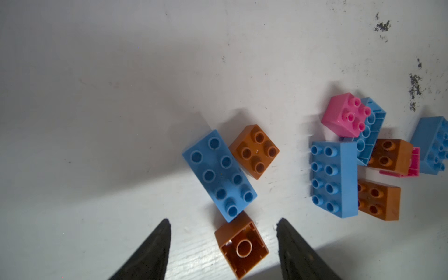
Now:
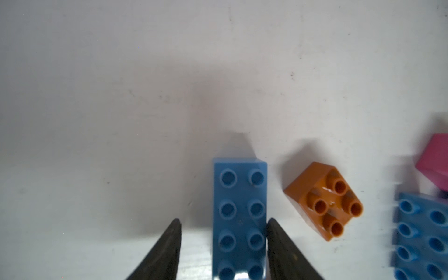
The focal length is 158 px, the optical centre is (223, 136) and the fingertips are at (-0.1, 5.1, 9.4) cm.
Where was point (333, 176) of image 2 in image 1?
[255, 130]
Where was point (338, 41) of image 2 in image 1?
[257, 30]
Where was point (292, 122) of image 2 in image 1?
[227, 96]
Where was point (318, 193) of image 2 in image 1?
[245, 144]
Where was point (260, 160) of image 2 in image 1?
[213, 130]
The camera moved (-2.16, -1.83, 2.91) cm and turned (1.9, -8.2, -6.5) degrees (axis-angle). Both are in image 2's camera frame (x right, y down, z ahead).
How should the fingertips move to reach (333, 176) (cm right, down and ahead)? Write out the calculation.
Same point in image 1: (255, 130)
Lens distortion: small
Corrected for the turn = (255, 130) rotated by (-1.9, 8.2, 6.5) degrees = (280, 140)
Disparity in x = 280 - 333 = -53 px
Pixels from centre = 280 - 223 = 57 px
Depth = (focal length * move right - pixels from centre * move ahead) / disparity = (158 * (-2.16) - 57 * 2.91) / (-53) = (-341.28 - 165.87) / (-53) = -507.15 / (-53) = 9.6 cm
Right of the camera = (x - centre x) * depth / focal length = (333 - 223) * 9.6 / 158 = 6.7 cm
Down from the camera = (y - centre y) * depth / focal length = (176 - 136) * 9.6 / 158 = 2.4 cm
Offset = (right, down, depth) - fingertips = (6.7, 2.4, 9.6) - (-0.1, 5.1, 9.4) = (6.8, -2.7, 0.2) cm
Is that point where the fingertips would close? no
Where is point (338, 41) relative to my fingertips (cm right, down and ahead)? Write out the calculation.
Same point in image 1: (257, 30)
Lens distortion: small
Corrected for the turn = (257, 30) rotated by (-1.9, 8.2, 6.5) degrees = (293, 39)
Disparity in x = 293 - 338 = -45 px
Pixels from centre = 293 - 223 = 70 px
Depth = (focal length * move right - pixels from centre * move ahead) / disparity = (158 * (-2.16) - 70 * 2.91) / (-45) = (-341.28 - 203.7) / (-45) = -544.98 / (-45) = 12.1 cm
Right of the camera ~ 8.9 cm
Down from the camera ~ -6.8 cm
Offset = (right, down, depth) - fingertips = (8.9, -6.8, 12.1) - (-0.1, 5.1, 9.4) = (9.0, -11.9, 2.7) cm
Is that point where the fingertips would close? no
